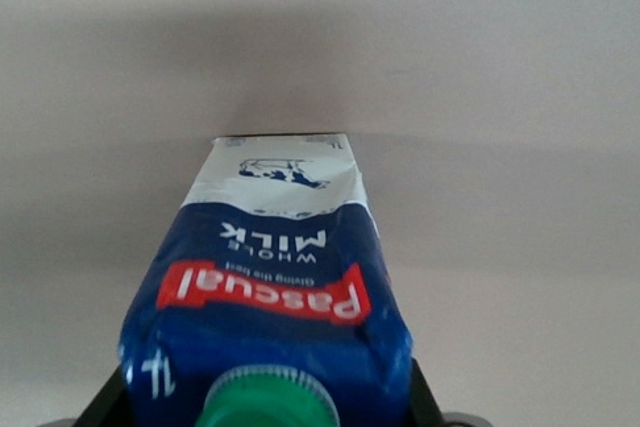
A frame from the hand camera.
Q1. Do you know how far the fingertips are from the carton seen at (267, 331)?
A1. 58 millimeters from the fingertips.

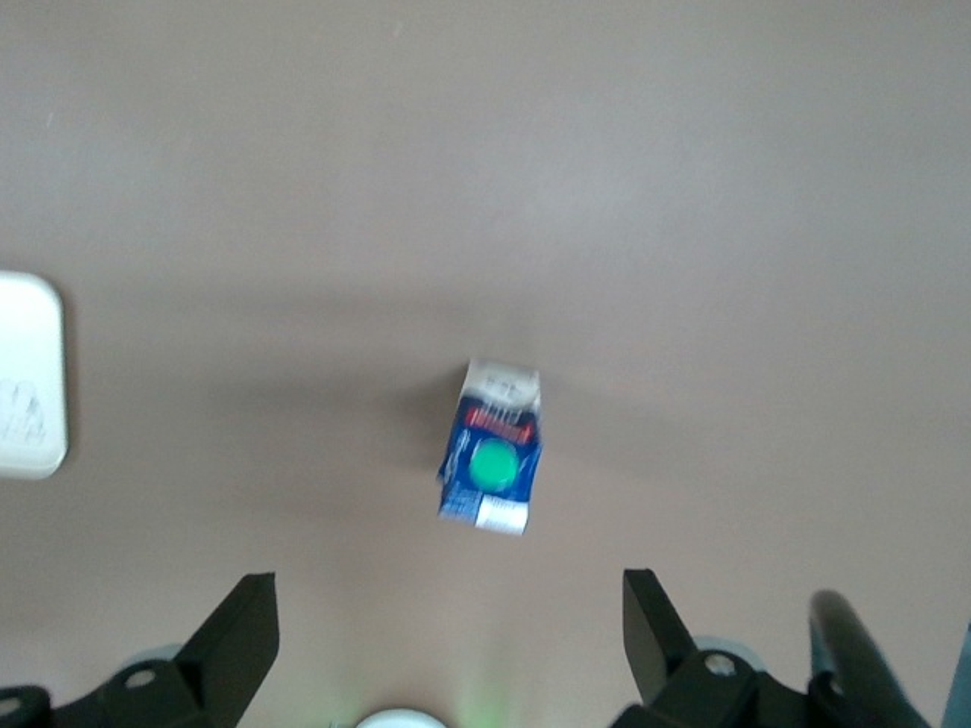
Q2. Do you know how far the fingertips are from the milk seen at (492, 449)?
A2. 281 millimeters from the fingertips.

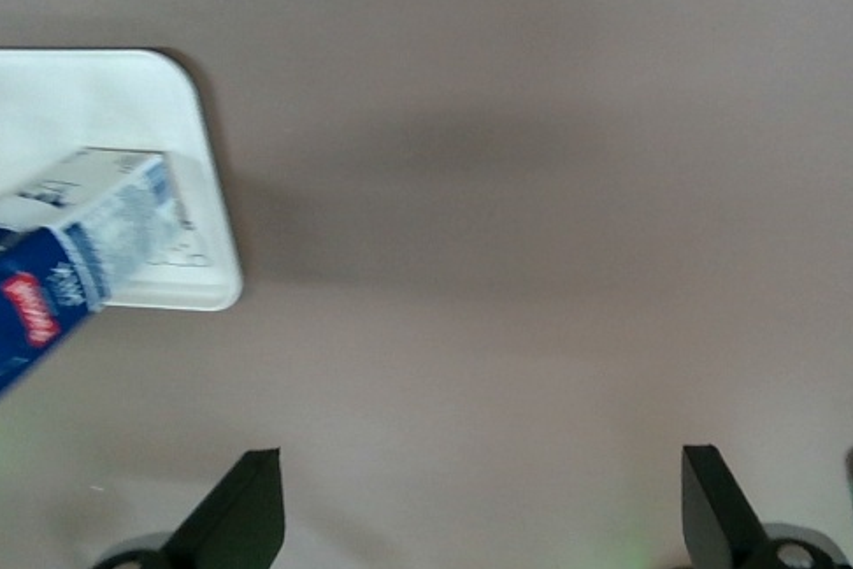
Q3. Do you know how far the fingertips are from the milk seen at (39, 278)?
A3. 374 millimeters from the fingertips.

